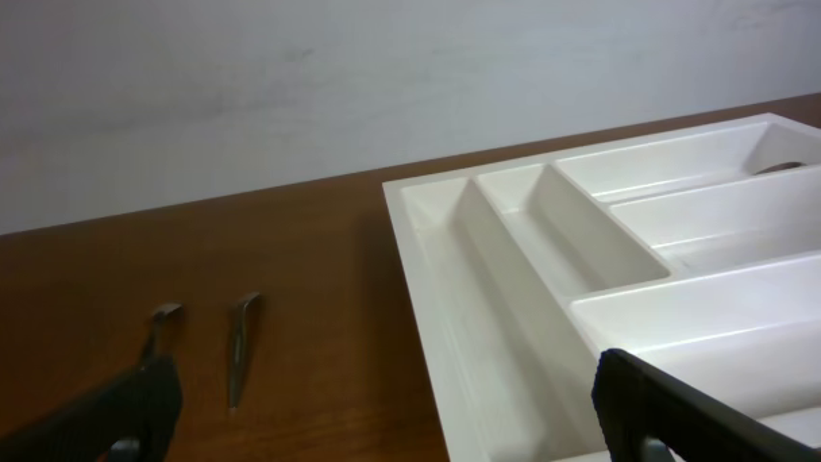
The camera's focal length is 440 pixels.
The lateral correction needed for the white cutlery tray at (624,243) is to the right.
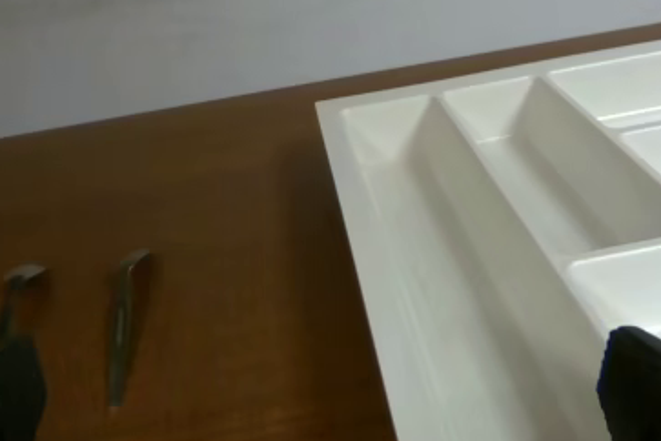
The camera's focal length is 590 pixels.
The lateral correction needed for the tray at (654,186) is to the right.
